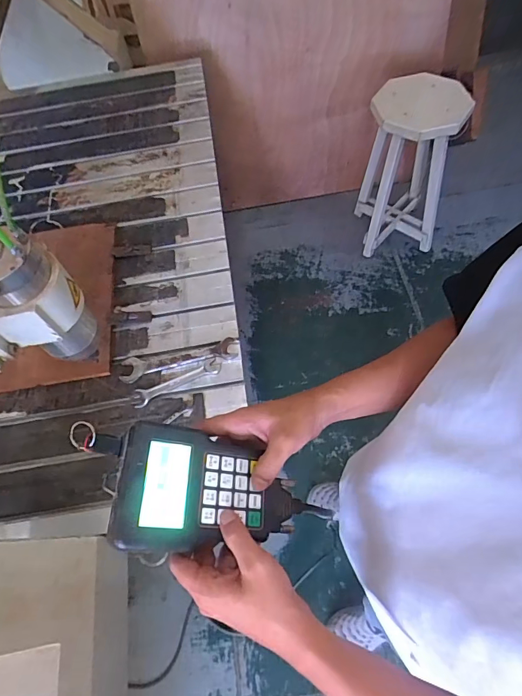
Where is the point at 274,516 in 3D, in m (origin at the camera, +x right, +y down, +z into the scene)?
(0.013, 0.171, 0.424)

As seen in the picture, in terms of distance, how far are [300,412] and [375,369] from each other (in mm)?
105

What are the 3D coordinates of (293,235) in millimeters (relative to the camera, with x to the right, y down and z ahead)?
(159, -547, 2030)

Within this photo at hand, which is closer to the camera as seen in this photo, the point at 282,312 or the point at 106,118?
the point at 106,118

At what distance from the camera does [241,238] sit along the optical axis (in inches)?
78.46

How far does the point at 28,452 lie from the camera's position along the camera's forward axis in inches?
33.09

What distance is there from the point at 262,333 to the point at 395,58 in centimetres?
123.7

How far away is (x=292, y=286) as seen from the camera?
1.897 meters

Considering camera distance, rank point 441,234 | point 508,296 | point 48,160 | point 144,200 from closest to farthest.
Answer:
point 508,296
point 144,200
point 48,160
point 441,234

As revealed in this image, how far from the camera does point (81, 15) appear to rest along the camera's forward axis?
134.2 cm

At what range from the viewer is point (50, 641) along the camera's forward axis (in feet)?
1.989

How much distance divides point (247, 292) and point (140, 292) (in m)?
0.905

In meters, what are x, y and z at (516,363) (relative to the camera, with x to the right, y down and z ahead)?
(0.174, 0.011, 0.284)

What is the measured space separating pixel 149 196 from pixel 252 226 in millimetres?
936

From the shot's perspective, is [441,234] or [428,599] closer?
[428,599]

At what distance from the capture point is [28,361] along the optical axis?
91.0 centimetres

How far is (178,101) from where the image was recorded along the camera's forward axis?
135.2 cm

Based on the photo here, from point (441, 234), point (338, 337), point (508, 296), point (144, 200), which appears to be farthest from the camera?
point (441, 234)

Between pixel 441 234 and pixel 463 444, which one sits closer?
pixel 463 444

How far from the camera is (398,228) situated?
190.5cm

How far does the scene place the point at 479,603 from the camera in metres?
0.272

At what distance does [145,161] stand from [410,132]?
875mm

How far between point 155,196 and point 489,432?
3.538 ft
